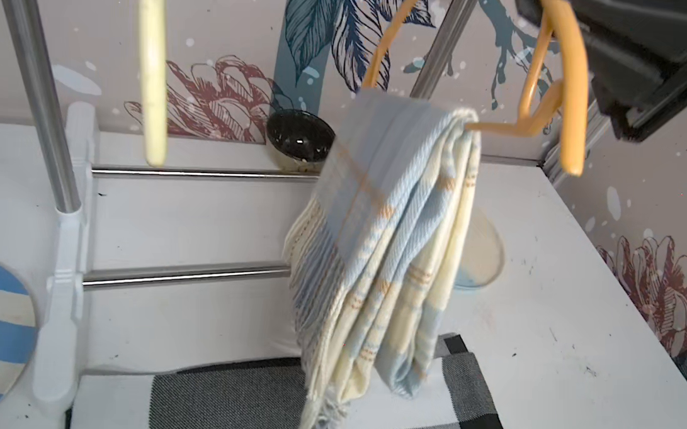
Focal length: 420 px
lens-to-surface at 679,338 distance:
29.0 inches
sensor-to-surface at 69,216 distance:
17.8 inches
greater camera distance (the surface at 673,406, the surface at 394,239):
the surface at 673,406
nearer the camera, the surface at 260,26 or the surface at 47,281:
the surface at 47,281
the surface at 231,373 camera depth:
17.4 inches
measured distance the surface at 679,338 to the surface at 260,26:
33.8 inches
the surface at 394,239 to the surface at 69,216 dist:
14.7 inches
